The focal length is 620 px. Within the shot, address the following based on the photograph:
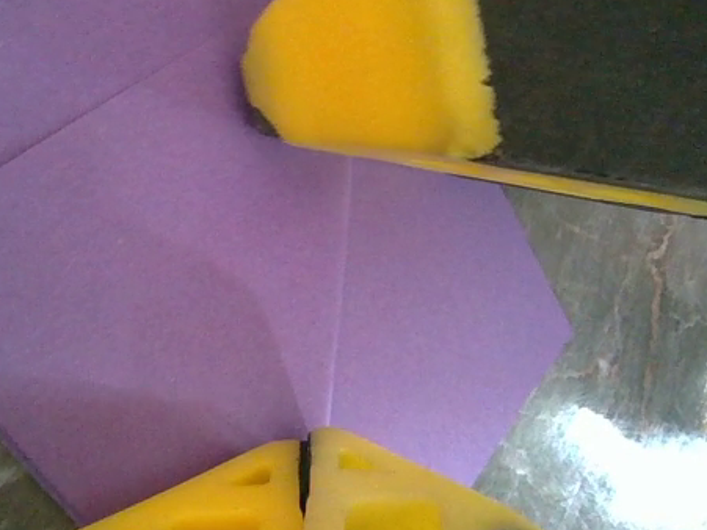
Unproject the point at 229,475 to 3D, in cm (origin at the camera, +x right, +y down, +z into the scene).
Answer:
(-1.6, 2.7, 7.8)

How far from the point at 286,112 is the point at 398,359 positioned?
50 millimetres

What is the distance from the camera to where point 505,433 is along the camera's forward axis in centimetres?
12.9

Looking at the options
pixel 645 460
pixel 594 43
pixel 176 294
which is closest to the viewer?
pixel 594 43

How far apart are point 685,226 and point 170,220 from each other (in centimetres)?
15.1

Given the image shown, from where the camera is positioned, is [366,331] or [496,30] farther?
[366,331]

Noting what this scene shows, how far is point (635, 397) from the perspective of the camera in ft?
0.53

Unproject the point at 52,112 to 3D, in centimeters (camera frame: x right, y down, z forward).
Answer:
(-3.8, -1.9, 7.4)

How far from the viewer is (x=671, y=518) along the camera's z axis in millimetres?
170

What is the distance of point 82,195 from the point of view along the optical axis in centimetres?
7.5

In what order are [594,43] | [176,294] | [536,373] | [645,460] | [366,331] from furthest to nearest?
[645,460]
[536,373]
[366,331]
[176,294]
[594,43]

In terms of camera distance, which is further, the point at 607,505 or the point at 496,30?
the point at 607,505

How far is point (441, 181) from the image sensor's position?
0.12m

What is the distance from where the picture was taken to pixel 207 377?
0.09 metres

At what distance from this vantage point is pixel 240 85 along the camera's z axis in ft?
0.30

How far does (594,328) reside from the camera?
0.15m

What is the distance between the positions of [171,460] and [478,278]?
0.224 ft

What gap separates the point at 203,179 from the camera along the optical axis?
3.39 inches

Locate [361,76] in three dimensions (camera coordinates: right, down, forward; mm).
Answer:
(1, -22, 71)

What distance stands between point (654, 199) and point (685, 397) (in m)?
0.12

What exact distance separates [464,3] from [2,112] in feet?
0.18

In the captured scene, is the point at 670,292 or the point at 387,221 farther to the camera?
the point at 670,292

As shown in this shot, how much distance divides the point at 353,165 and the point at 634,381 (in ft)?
0.33
